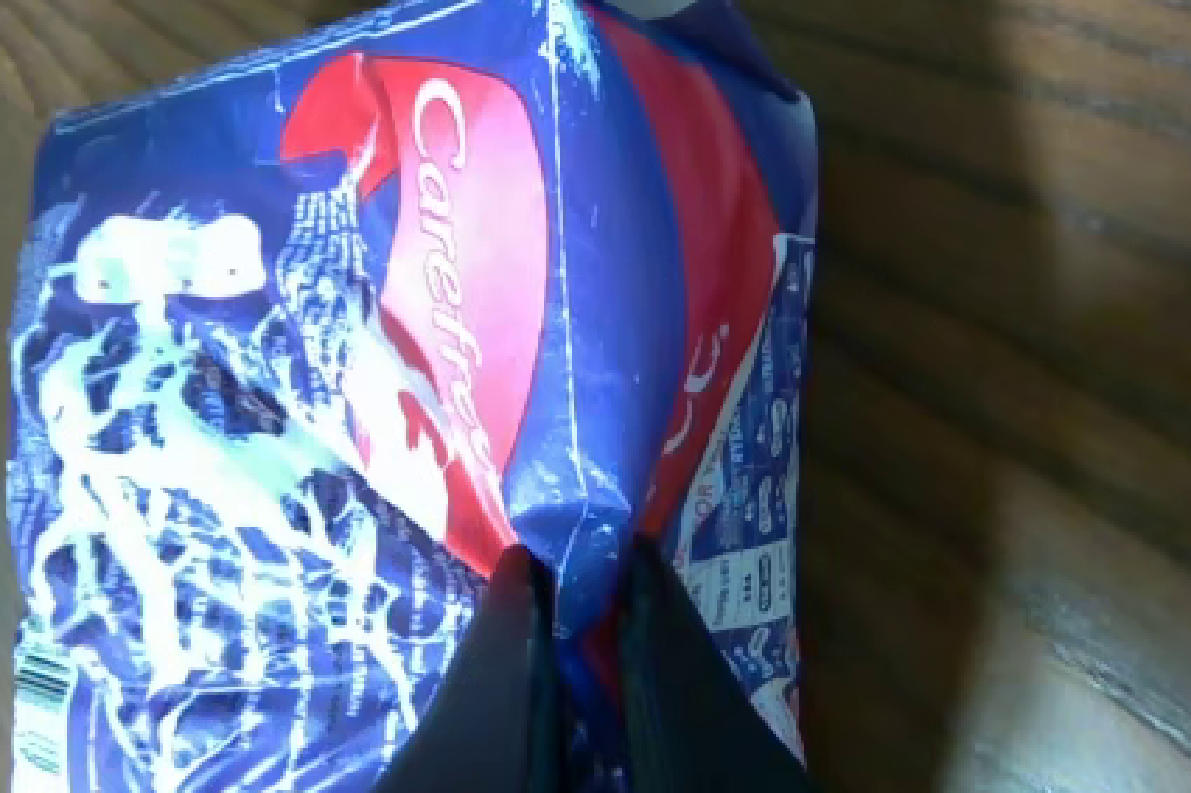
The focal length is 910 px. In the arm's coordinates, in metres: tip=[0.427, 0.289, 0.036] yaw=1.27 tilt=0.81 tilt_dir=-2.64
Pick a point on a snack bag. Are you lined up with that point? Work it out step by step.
Snack bag: pixel (418, 264)
Going straight down, the gripper lands at: (748, 557)
Offset right in the image: about -0.007 m
Offset up in the image: about 0.037 m
Image right, in the arm's axes = (cos(yaw), sin(yaw)) = (cos(1.27), sin(1.27)) = (0.296, 0.955)
Image up, in the arm's axes = (-sin(yaw), cos(yaw)) = (-0.955, 0.296)
Move = offset right * image right + offset up * image up = -0.007 * (0.296, 0.955) + 0.037 * (-0.955, 0.296) = (-0.037, 0.004) m
New position = tip + move = (0.427, 0.289) + (-0.037, 0.004) = (0.390, 0.293) m
Distance to move = sqrt((-0.037)^2 + 0.004^2) = 0.037 m
Lined up (within 0.02 m)? 0.037 >= 0.02, so no
